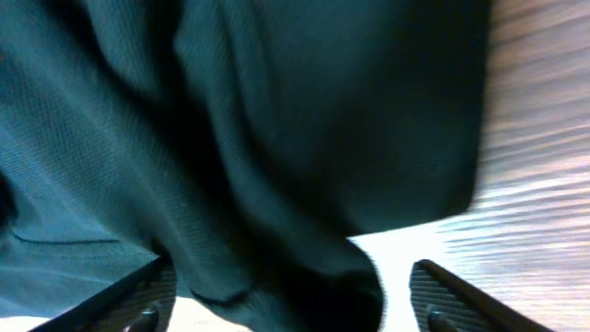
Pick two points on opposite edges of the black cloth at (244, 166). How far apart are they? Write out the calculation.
Physical size ≈ 13.8 cm
Opposite edges: (41, 166), (476, 166)
Apparent size = 476 − 41 = 435 px
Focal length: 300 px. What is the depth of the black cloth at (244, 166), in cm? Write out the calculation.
Distance = focal length × physical size / apparent size = 300 × 13.8 / 435 = 9.5 cm
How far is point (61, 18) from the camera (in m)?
0.076
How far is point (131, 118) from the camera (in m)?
0.082
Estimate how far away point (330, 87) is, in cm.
7.8
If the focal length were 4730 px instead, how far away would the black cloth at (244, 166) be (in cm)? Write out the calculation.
Distance = focal length × physical size / apparent size = 4730 × 13.8 / 435 = 150.1 cm
